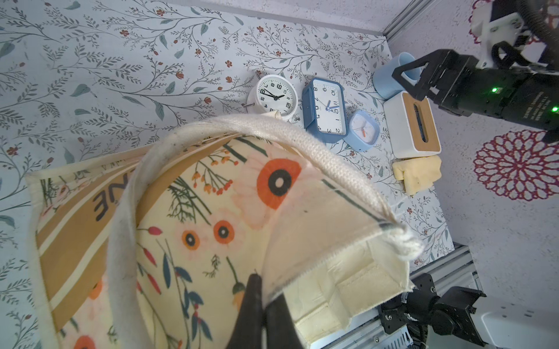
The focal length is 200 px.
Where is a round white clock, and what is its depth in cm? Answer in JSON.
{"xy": [272, 95], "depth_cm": 41.6}
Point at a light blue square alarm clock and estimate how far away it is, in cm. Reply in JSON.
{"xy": [329, 124], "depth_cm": 47.0}
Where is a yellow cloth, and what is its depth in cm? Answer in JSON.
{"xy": [418, 171], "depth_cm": 57.0}
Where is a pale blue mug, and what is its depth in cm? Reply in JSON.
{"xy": [387, 86], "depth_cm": 57.4}
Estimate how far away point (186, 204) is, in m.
0.158
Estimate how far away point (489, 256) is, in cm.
57.9
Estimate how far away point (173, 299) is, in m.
0.137
